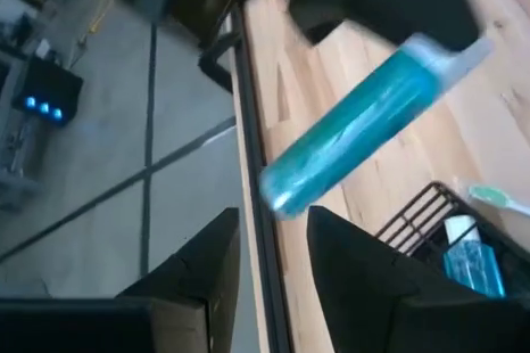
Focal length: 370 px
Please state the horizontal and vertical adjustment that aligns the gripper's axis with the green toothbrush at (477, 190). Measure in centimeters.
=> Shift 20.2 centimeters right and 8.8 centimeters down.
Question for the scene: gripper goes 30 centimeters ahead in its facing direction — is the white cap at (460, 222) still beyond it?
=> No.
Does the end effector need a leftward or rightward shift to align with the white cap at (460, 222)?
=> I'd say right.
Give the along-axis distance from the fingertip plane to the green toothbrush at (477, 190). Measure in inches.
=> Roughly 8.1 inches ahead of the tips.
